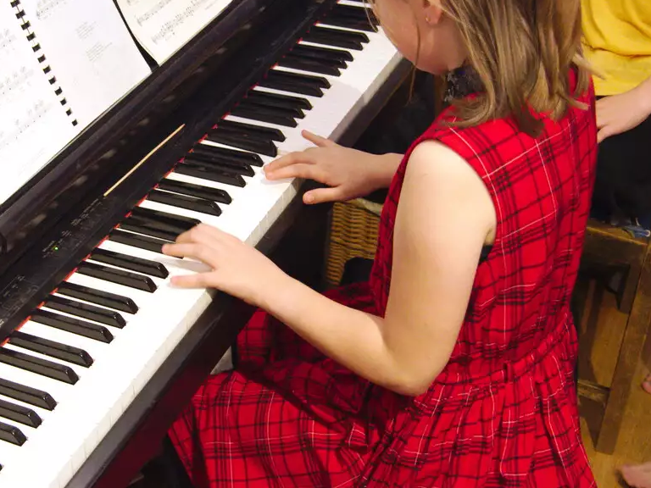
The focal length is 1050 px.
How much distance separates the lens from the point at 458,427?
5.17ft

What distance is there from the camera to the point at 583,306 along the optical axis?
290cm

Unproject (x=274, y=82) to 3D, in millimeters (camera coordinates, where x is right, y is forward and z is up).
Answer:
(-98, 1983, 307)

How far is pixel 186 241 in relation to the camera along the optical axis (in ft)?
4.98

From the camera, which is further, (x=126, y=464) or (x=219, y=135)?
(x=219, y=135)

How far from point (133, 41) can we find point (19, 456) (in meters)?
0.74

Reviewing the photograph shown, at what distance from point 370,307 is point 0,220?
67 centimetres

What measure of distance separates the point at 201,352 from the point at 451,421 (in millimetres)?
386

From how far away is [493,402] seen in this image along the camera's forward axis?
1.60 metres

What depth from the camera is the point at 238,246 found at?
154 centimetres

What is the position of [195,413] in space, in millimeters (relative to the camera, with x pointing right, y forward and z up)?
(-208, 1682, -269)

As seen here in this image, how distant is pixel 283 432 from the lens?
1.62 metres

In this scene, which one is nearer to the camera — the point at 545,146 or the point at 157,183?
the point at 545,146

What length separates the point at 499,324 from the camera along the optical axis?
1.53 metres

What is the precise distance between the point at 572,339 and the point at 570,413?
158mm

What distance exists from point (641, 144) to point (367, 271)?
0.64 metres

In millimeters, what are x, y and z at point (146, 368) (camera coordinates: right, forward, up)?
(-239, 1402, -165)

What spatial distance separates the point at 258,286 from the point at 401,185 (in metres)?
0.25

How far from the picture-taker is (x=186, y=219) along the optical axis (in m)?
1.61

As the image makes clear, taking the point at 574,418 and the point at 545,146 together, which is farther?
the point at 574,418

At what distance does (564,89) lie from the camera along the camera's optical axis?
4.71ft
